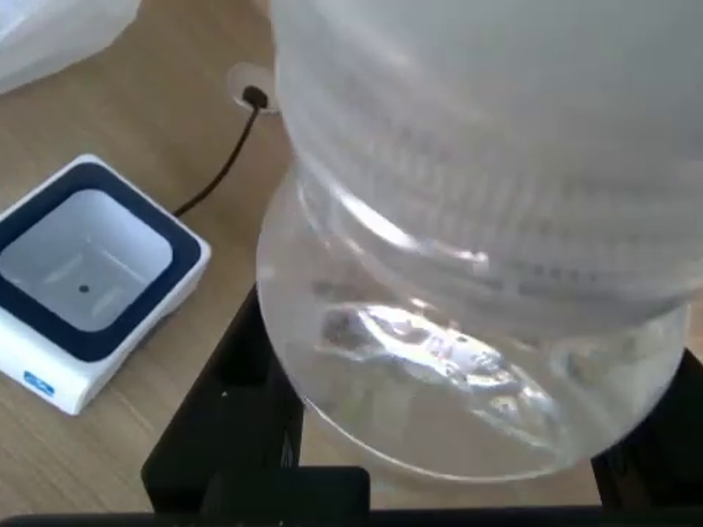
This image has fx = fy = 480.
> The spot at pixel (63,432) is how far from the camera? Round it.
Close to 11 in.
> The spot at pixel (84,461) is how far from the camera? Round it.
Close to 11 in.
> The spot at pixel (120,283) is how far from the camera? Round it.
Close to 11 in.
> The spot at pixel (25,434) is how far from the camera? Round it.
Close to 11 in.
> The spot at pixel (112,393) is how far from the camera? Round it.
Close to 12 in.
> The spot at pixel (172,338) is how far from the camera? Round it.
Close to 13 in.
